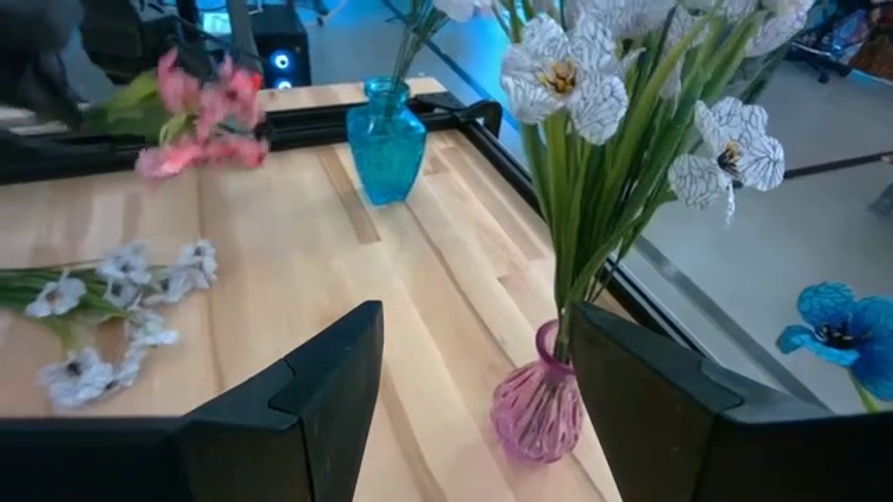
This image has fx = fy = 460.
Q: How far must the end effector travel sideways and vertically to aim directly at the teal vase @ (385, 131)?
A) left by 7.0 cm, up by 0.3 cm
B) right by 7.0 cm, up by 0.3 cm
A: A)
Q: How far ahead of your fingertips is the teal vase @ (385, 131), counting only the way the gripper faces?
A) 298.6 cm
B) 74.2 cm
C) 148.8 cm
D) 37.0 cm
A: D)
